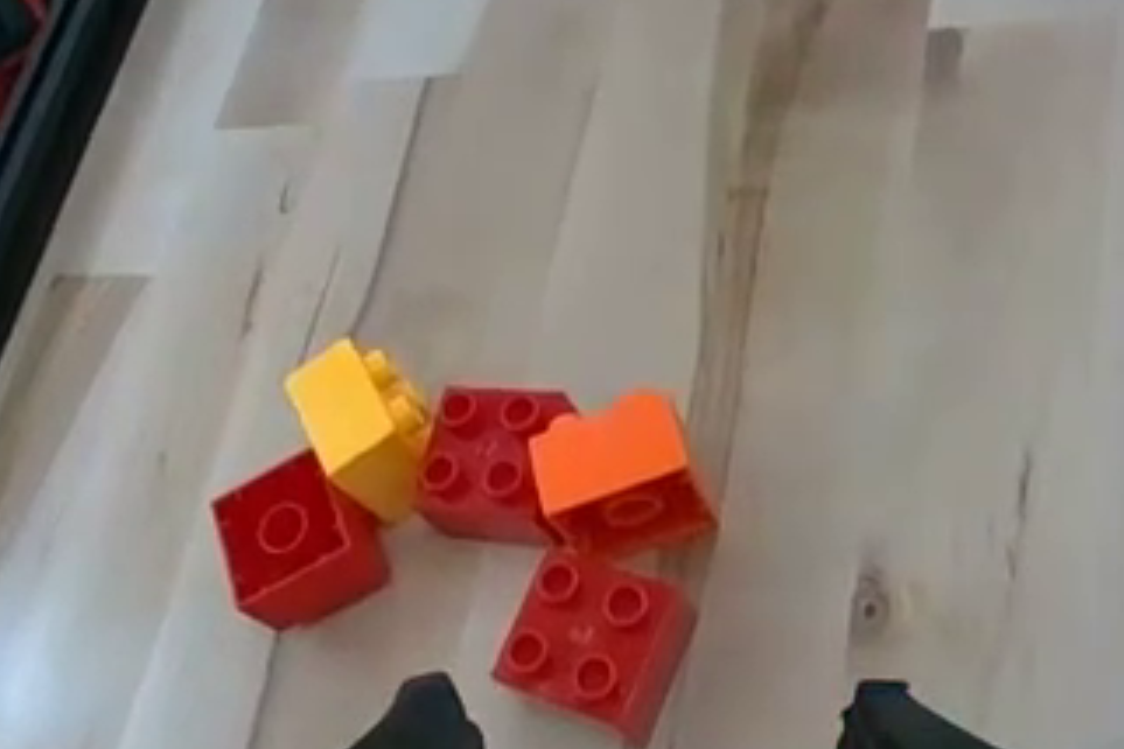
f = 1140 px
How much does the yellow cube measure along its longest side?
43 mm
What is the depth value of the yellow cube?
263 mm
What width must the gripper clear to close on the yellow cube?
27 mm
